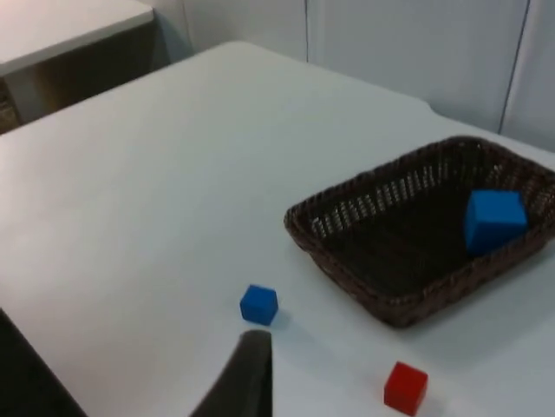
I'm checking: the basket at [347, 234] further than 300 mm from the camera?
Yes
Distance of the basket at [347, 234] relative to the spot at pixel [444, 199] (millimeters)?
141 mm
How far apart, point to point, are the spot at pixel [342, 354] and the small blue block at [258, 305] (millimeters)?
93 mm
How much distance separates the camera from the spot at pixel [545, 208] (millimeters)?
601 mm
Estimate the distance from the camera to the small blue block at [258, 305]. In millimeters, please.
527 mm
